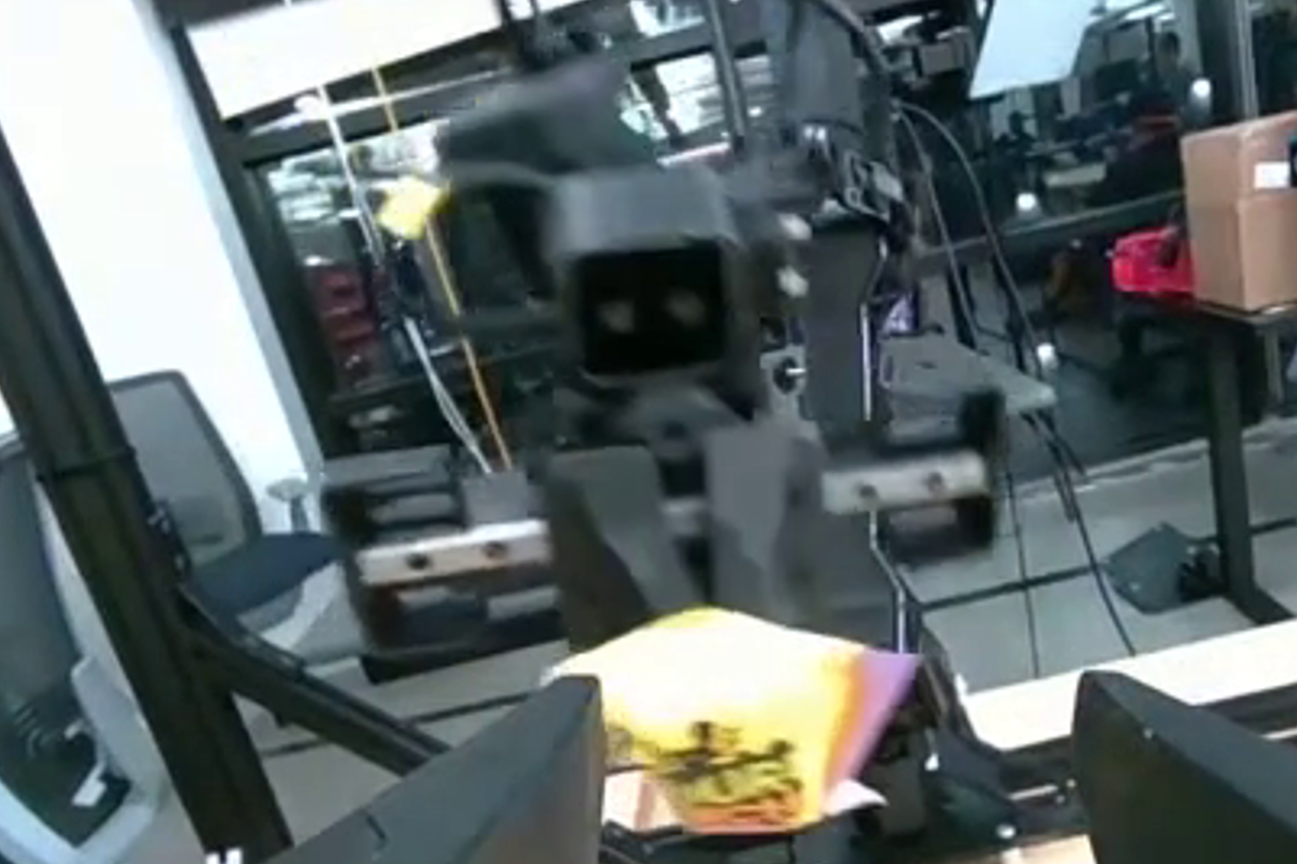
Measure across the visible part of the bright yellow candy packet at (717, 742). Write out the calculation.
Real size ~ 4.2 cm
Opposite edges: (697, 830), (748, 616)
Size in the image = sqrt((748 - 697)**2 + (830 - 616)**2) = 220 px
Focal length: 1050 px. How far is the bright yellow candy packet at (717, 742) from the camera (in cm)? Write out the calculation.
Distance = focal length * real size / size in the image = 1050 * 4.2 / 220 = 20.0 cm
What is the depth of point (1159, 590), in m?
2.68
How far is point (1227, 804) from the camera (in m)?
0.08
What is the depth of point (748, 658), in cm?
19.5
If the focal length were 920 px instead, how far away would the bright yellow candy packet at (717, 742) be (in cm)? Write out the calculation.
Distance = focal length * real size / size in the image = 920 * 4.2 / 220 = 17.6 cm
